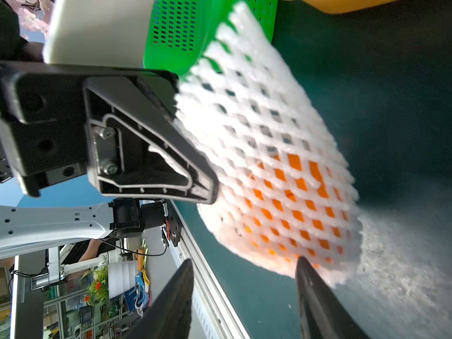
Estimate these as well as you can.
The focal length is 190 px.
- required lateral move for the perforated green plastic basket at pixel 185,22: Left.
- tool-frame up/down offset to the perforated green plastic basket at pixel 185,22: Up by 5.7 inches.
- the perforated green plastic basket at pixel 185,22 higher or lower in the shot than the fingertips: Higher.
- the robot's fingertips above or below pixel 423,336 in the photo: Above.
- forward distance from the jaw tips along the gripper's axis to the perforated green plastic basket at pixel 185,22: 14.6 inches.
